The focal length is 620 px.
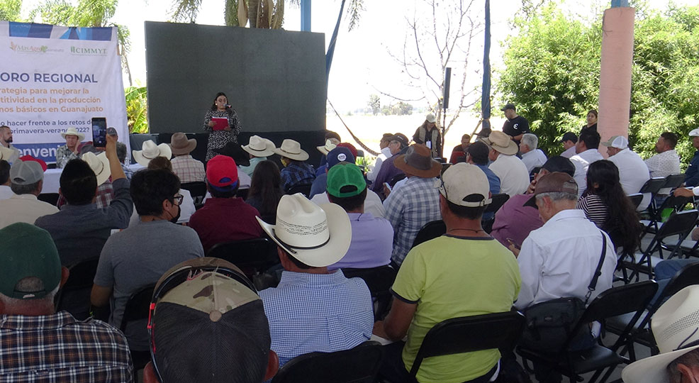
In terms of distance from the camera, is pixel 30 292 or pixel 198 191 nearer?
pixel 30 292

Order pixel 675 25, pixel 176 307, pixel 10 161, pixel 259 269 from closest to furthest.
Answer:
pixel 176 307, pixel 259 269, pixel 10 161, pixel 675 25

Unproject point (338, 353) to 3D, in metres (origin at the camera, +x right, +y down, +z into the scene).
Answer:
(-0.04, 0.52, 1.96)

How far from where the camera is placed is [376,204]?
4.46 m

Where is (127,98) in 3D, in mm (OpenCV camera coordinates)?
(-6028, -2516, 16675)

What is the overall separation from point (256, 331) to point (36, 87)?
8727mm

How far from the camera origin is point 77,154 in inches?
307

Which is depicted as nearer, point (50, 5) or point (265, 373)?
point (265, 373)

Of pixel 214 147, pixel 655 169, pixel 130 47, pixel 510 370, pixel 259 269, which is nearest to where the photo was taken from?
pixel 510 370

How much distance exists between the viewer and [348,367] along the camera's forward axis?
6.66ft

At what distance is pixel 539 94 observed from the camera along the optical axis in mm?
13903

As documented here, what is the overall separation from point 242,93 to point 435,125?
12.3 ft

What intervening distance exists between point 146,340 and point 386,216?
6.38 feet

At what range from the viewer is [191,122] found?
1134 centimetres

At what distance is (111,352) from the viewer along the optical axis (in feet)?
5.62

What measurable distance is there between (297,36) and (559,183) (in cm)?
1012

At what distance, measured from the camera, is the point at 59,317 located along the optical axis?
5.49ft

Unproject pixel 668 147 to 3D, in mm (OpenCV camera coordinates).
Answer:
(3797, -517, 7564)

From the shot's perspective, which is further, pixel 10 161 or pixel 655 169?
pixel 655 169

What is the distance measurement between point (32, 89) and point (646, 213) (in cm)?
814

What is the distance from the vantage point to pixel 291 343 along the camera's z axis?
206 centimetres

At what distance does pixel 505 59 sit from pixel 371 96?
7278mm

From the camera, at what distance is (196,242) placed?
3044 millimetres
